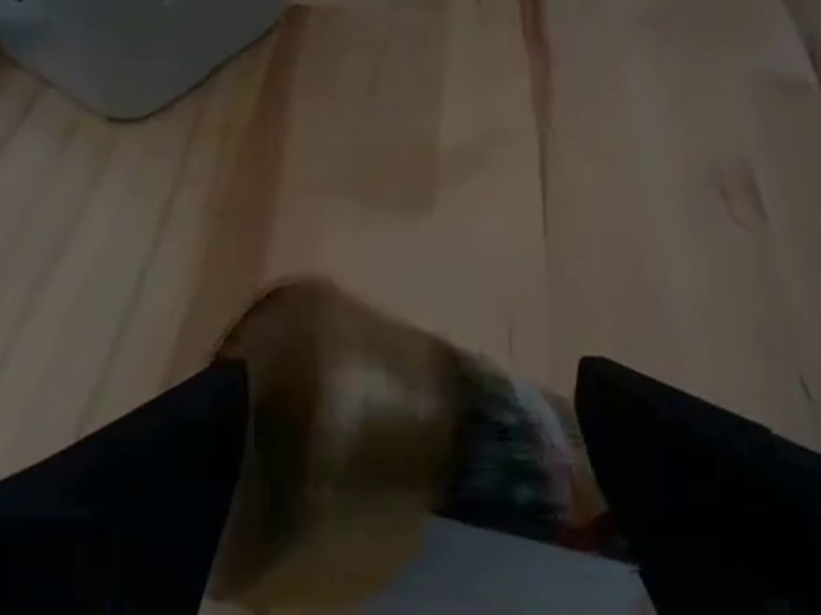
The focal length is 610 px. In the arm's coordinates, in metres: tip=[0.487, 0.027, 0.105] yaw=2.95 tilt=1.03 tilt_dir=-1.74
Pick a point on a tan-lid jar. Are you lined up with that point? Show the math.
Tan-lid jar: at (360, 438)
Where the gripper would land, going straight down: (410, 545)
Gap right in the picture ≈ -0.010 m
Gap up in the picture ≈ -0.010 m (as if seen from straight overhead; perspective puts the point's pixel above the landing spot)
Picture right, in the arm's axes = (cos(yaw), sin(yaw)) = (cos(2.95), sin(2.95)) = (-0.982, 0.190)
Picture up, in the arm's axes = (-sin(yaw), cos(yaw)) = (-0.190, -0.982)
Move = gap right · picture right + gap up · picture up = -0.010 · (-0.982, 0.190) + (-0.010) · (-0.190, -0.982) = (0.012, 0.008) m
New position = tip + move = (0.487, 0.027) + (0.012, 0.008) = (0.499, 0.035) m
Distance to move = √(0.012² + 0.008²) = 0.014 m
Lined up (within 0.02 m)? 0.014 < 0.02, so yes
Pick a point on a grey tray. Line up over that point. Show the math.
Grey tray: at (116, 17)
Where the gripper would land, going straight down: (410, 545)
Gap right in the picture ≈ -0.119 m
Gap up in the picture ≈ 0.199 m
Picture right, in the arm's axes = (cos(yaw), sin(yaw)) = (cos(2.95), sin(2.95)) = (-0.982, 0.190)
Picture up, in the arm's axes = (-sin(yaw), cos(yaw)) = (-0.190, -0.982)
Move = gap right · picture right + gap up · picture up = -0.119 · (-0.982, 0.190) + 0.199 · (-0.190, -0.982) = (0.079, -0.218) m
New position = tip + move = (0.487, 0.027) + (0.079, -0.218) = (0.566, -0.191) m
Distance to move = √(0.079² + (-0.218)²) = 0.232 m
Lined up before moving (within 0.02 m)? 0.232 ≥ 0.02, so no
